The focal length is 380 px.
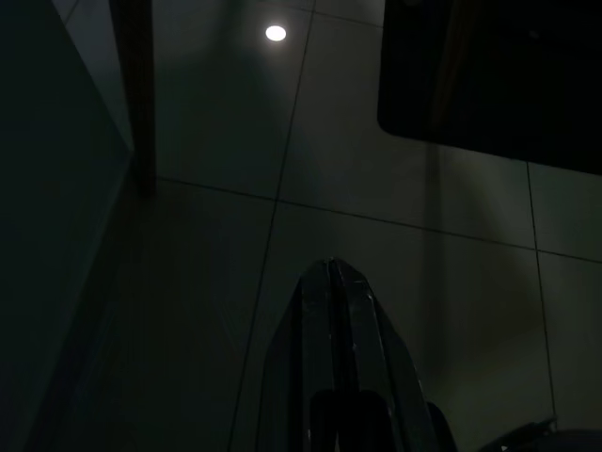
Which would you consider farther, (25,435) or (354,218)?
(354,218)

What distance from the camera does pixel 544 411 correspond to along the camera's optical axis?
72.9cm

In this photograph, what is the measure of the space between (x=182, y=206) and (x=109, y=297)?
226 mm

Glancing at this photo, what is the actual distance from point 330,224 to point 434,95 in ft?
1.25

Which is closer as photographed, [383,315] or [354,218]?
[383,315]

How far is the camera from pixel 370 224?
828 mm

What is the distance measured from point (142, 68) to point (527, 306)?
86.9 centimetres

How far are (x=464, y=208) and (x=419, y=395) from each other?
34.79 inches

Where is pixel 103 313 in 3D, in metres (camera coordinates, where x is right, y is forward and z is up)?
(-0.361, 0.689, -0.156)

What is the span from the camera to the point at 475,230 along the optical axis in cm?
85.6

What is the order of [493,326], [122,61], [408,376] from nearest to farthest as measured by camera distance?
[408,376], [122,61], [493,326]

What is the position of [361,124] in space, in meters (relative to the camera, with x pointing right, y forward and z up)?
(0.155, 0.928, 0.258)

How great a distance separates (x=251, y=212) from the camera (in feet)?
2.65

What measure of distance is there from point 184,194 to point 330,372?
2.574ft

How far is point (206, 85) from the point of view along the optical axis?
914 mm

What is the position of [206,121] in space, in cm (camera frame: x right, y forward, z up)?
(-21.8, 87.7, 25.3)

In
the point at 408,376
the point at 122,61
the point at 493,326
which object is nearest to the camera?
the point at 408,376

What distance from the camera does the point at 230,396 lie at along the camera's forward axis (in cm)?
66.1

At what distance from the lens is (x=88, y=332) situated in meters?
0.66

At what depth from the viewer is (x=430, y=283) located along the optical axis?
0.80 meters

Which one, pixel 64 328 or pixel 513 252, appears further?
pixel 513 252

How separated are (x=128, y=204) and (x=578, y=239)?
40.42 inches

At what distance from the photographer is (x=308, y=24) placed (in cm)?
103.7
